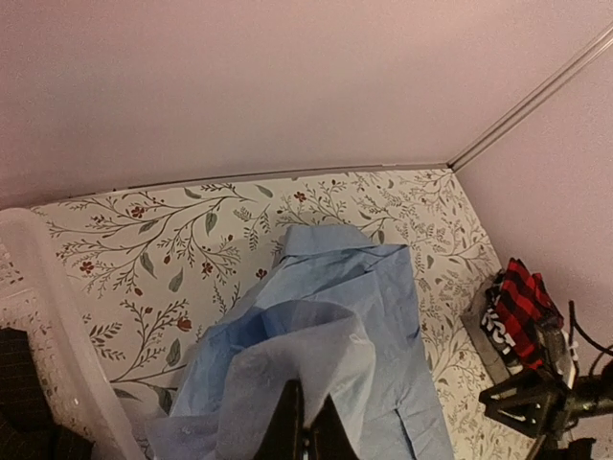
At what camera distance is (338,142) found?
1.663ft

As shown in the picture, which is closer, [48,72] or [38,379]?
[48,72]

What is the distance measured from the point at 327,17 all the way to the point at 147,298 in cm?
34.4

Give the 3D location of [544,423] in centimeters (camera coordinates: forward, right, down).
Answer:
(25.2, 27.2, 22.3)

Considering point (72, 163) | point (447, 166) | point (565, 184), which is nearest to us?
point (72, 163)

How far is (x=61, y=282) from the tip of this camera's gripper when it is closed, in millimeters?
216

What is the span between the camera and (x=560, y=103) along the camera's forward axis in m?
0.557

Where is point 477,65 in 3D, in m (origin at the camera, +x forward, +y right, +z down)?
(0.425, 0.275, -0.253)

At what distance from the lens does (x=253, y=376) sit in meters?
0.112

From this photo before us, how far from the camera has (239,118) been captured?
14.26 inches

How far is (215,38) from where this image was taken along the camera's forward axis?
0.809 feet

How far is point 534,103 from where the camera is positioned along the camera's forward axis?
600mm

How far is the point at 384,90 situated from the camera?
41.5 centimetres

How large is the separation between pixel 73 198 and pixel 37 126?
0.400 ft

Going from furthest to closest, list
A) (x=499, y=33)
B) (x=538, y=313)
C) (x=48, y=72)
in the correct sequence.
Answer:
1. (x=538, y=313)
2. (x=499, y=33)
3. (x=48, y=72)

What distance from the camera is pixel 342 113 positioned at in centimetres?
43.4

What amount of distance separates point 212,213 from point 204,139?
0.097 meters

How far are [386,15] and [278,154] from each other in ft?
0.823

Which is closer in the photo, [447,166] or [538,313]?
[538,313]

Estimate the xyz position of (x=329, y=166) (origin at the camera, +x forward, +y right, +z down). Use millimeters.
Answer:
(576, 47, -106)

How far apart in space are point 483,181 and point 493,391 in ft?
1.968

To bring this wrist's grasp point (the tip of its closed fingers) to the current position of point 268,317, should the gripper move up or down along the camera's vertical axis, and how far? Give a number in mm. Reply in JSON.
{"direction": "down", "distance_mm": 42}

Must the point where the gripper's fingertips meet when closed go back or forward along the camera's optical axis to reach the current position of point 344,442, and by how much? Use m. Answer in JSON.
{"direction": "back", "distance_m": 0.033}

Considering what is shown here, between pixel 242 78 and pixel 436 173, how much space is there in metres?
0.568

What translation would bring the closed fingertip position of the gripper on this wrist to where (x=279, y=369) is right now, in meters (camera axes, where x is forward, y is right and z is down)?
(0.011, -0.009, -0.003)

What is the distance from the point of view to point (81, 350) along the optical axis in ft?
0.623

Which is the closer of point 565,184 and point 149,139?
point 149,139
